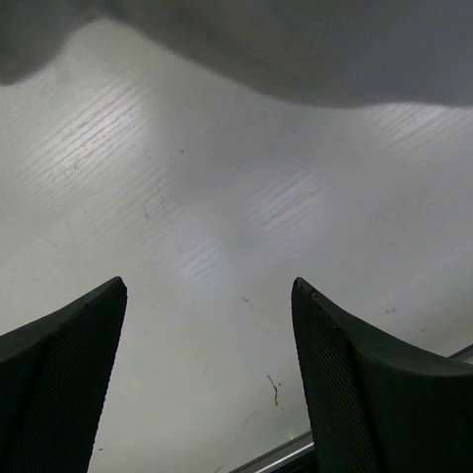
- Which way to the dark grey cloth at pixel (x=327, y=53) from the tool tip, left or right?
- right
- if the hand moves 3 inches straight ahead, does it still fall short of the dark grey cloth at pixel (x=327, y=53)
- yes
